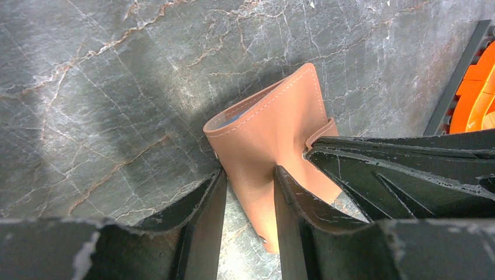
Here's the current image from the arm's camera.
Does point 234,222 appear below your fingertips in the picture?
yes
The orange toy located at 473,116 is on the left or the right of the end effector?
right
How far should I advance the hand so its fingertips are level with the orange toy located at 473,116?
0.090 m
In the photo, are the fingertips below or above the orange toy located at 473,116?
below
